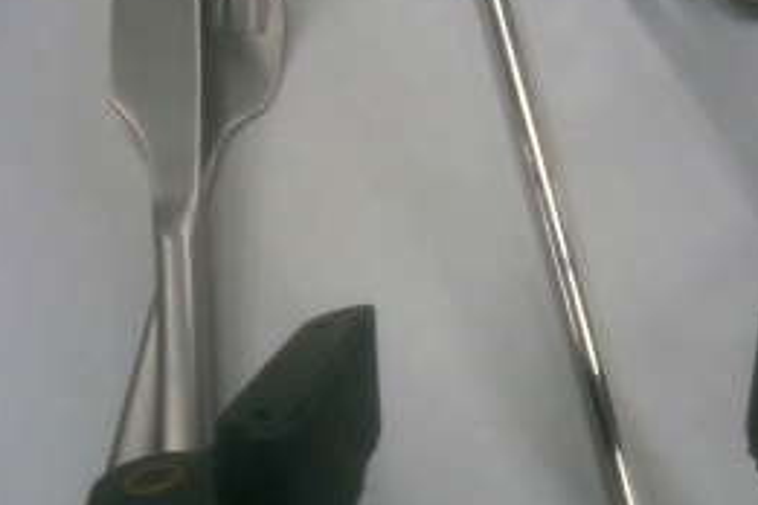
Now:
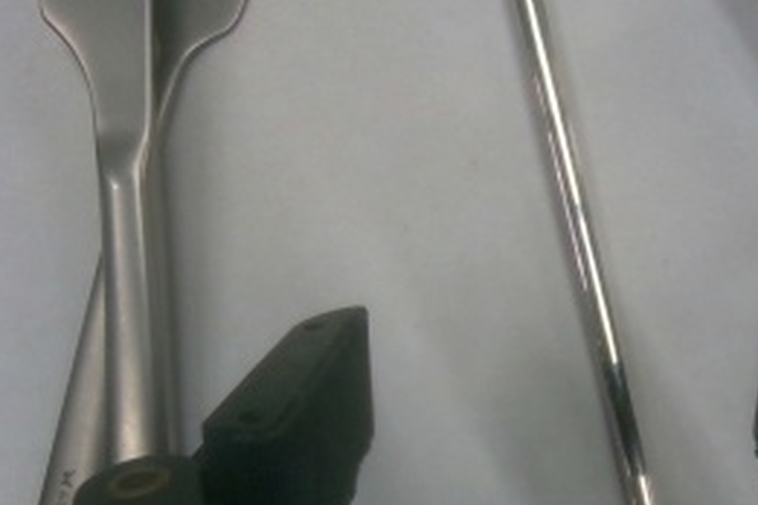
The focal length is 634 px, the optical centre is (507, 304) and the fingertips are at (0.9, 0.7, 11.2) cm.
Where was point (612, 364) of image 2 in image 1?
[595, 376]
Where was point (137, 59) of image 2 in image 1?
[189, 134]
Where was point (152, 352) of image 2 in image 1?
[196, 384]
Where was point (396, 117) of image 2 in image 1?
[406, 179]
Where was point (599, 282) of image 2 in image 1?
[585, 321]
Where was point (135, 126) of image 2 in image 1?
[185, 190]
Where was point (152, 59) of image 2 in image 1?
[201, 133]
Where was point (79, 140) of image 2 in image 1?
[137, 206]
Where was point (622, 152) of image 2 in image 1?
[602, 205]
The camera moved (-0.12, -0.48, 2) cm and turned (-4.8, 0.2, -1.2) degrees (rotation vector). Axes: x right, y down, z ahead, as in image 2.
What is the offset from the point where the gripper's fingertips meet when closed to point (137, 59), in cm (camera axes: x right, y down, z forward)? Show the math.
Same point in image 1: (189, 134)
Lens distortion: small
Corrected for the turn = (189, 134) rotated by (4.8, -0.2, 1.2) degrees = (182, 68)
Shift in x = 182 - 137 = 45 px
Pixels from centre = 182 - 507 = -325 px
Depth = (focal length * move right - pixels from centre * move ahead) / shift = (634 * (-0.12) - (-325) * 2) / 45 = (-76.08 - (-650)) / 45 = 573.92 / 45 = 12.8 cm
Right of the camera = (x - centre x) * depth / focal length = (137 - 507) * 12.8 / 634 = -7.5 cm
Down from the camera = (y - centre y) * depth / focal length = (59 - 304) * 12.8 / 634 = -4.9 cm
Offset = (right, down, depth) - fingertips = (-7.5, -4.9, 12.8) - (0.9, 0.7, 11.2) = (-8.4, -5.6, 1.6) cm
Would the fingertips close on that exact spot? no
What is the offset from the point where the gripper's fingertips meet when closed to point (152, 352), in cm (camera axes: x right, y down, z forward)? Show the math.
Same point in image 1: (196, 384)
Lens distortion: small
Corrected for the turn = (196, 384) rotated by (4.8, -0.2, 1.2) degrees = (194, 324)
Shift in x = 194 - 152 = 42 px
Pixels from centre = 194 - 507 = -313 px
Depth = (focal length * move right - pixels from centre * move ahead) / shift = (634 * (-0.12) - (-313) * 2) / 42 = (-76.08 - (-626)) / 42 = 549.92 / 42 = 13.1 cm
Right of the camera = (x - centre x) * depth / focal length = (152 - 507) * 13.1 / 634 = -7.3 cm
Down from the camera = (y - centre y) * depth / focal length = (352 - 304) * 13.1 / 634 = 1.0 cm
Offset = (right, down, depth) - fingertips = (-7.3, 1.0, 13.1) - (0.9, 0.7, 11.2) = (-8.2, 0.3, 1.9) cm
Would the fingertips close on that exact spot? no
